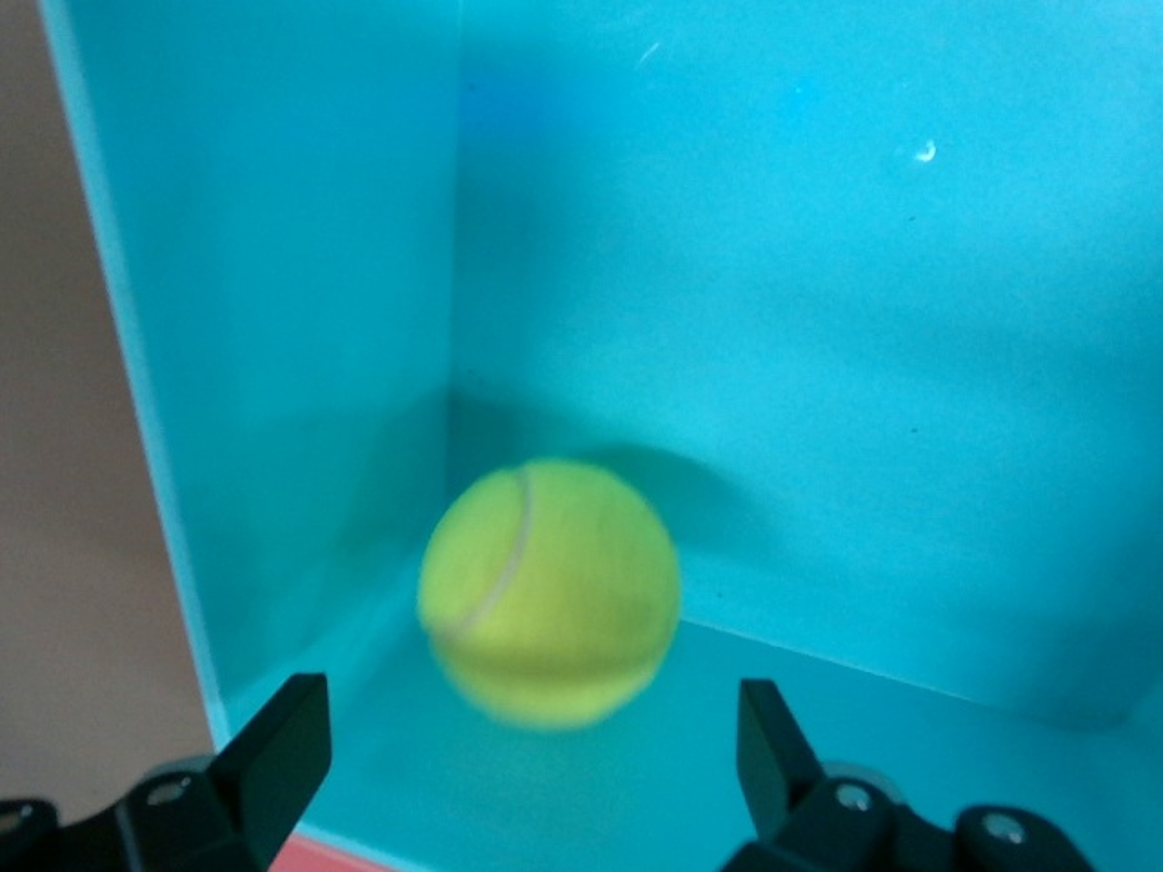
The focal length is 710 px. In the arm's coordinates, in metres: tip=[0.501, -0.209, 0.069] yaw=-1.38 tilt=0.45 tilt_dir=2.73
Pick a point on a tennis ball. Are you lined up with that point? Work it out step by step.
Tennis ball: pixel (551, 564)
Where the gripper would land: (543, 684)
Error right in the image ~ -0.001 m
Error up in the image ~ 0.026 m
Image right, in the arm's axes = (cos(yaw), sin(yaw)) = (cos(-1.38), sin(-1.38)) = (0.190, -0.982)
Image up, in the arm's axes = (-sin(yaw), cos(yaw)) = (0.982, 0.190)
Move = error right * image right + error up * image up = -0.001 * (0.190, -0.982) + 0.026 * (0.982, 0.190) = (0.025, 0.006) m
New position = tip + move = (0.501, -0.209) + (0.025, 0.006) = (0.526, -0.203) m
Length of the move = sqrt(0.025**2 + 0.006**2) = 0.026 m
Lined up (within 0.02 m)? 0.026 >= 0.02, so no
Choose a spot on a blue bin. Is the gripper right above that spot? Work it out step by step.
Blue bin: pixel (802, 264)
Where the gripper would land: (543, 684)
Error right in the image ~ 0.048 m
Error up in the image ~ 0.087 m
Image right, in the arm's axes = (cos(yaw), sin(yaw)) = (cos(-1.38), sin(-1.38)) = (0.190, -0.982)
Image up, in the arm's axes = (-sin(yaw), cos(yaw)) = (0.982, 0.190)
Move = error right * image right + error up * image up = 0.048 * (0.190, -0.982) + 0.087 * (0.982, 0.190) = (0.095, -0.031) m
New position = tip + move = (0.501, -0.209) + (0.095, -0.031) = (0.596, -0.240) m
Length of the move = sqrt(0.095**2 + (-0.031)**2) = 0.100 m
Lined up (within 0.02 m)? 0.100 >= 0.02, so no
